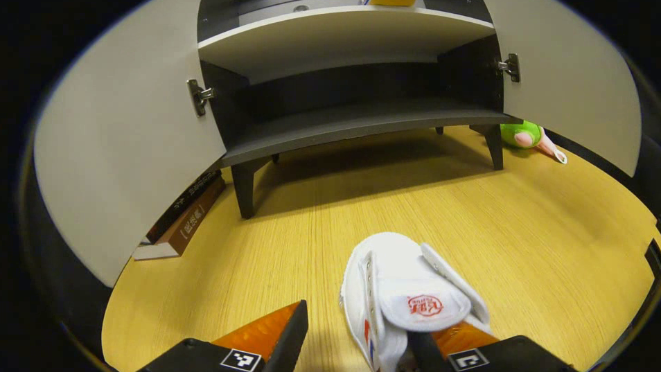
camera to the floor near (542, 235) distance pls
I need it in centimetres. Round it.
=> About 17 centimetres
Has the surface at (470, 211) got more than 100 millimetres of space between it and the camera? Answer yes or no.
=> Yes
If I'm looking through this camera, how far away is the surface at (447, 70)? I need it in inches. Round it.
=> About 15 inches
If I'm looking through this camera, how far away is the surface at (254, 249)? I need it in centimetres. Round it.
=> About 27 centimetres
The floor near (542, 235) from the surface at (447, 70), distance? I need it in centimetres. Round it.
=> About 44 centimetres
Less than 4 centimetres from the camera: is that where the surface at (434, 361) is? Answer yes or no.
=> No
